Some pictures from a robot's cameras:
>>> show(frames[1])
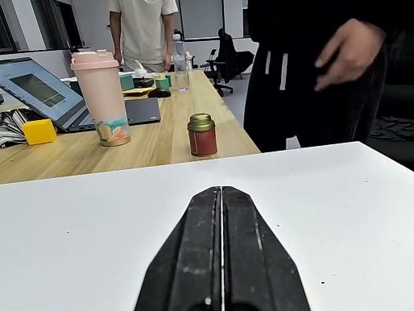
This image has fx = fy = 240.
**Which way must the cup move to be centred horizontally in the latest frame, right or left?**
Right

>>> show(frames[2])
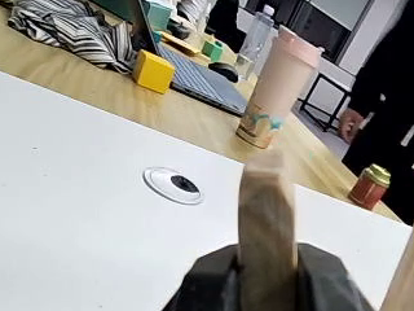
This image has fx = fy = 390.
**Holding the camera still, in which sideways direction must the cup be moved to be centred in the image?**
Left

